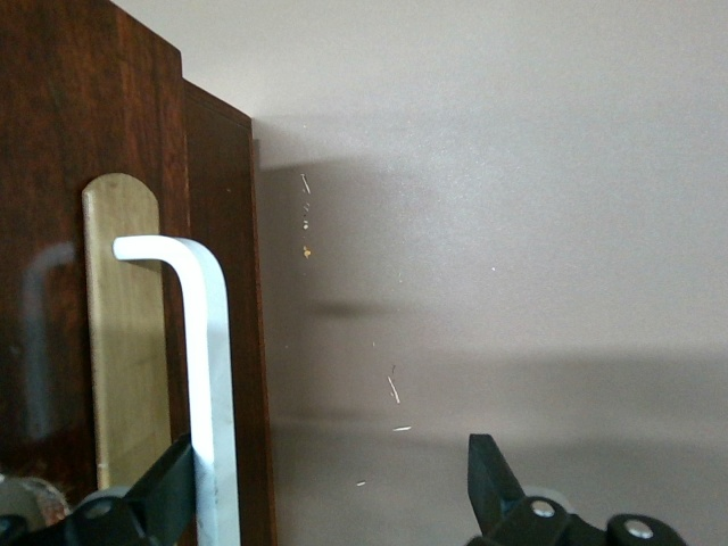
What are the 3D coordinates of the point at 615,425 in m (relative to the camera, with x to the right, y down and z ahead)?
(0.134, 0.080, 0.235)

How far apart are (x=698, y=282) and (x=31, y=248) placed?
0.283 meters

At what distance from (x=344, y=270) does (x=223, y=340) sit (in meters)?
0.146

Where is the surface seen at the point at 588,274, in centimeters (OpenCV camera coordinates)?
(11.9, -0.2, 23.7)

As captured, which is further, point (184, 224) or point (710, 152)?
point (710, 152)

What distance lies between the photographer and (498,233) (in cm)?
25.0

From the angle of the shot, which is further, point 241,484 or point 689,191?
point 241,484

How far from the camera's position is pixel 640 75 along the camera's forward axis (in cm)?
22.6

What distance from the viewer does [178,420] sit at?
17.2cm

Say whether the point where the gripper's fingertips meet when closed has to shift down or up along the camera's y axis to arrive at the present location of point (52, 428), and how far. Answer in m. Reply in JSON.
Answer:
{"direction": "up", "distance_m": 0.018}

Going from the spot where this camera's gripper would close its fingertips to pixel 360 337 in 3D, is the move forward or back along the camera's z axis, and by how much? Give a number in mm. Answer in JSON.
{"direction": "forward", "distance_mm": 112}

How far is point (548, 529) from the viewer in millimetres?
96

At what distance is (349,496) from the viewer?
0.282 metres

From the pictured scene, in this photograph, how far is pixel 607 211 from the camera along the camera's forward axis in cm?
23.3

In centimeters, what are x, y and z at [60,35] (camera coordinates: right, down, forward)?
(-9.8, -7.8, 14.0)

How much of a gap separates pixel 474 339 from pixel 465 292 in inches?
1.09

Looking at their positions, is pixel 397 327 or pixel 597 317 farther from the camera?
pixel 397 327

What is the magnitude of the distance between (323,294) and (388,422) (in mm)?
90

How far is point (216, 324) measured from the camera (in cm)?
13.6

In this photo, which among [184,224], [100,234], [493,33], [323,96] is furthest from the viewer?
[323,96]

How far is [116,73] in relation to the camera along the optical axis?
0.158m

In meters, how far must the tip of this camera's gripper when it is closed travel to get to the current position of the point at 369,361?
0.112

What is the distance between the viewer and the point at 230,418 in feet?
0.455

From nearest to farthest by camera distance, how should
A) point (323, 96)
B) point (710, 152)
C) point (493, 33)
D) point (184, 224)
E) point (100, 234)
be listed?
1. point (100, 234)
2. point (184, 224)
3. point (710, 152)
4. point (493, 33)
5. point (323, 96)

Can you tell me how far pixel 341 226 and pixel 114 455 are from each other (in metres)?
0.176

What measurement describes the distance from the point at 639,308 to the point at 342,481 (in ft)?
0.667

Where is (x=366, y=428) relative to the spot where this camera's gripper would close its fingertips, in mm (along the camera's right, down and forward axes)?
(10, 32, 113)
